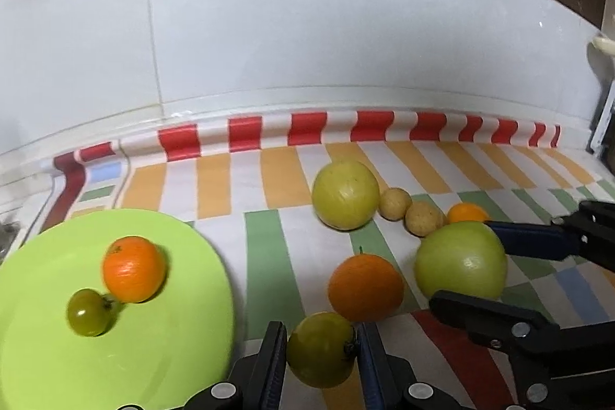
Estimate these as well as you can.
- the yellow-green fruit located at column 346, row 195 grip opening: 5.0 cm
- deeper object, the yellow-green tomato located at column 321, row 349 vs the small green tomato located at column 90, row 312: the small green tomato
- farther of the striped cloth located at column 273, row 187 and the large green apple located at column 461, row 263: the striped cloth
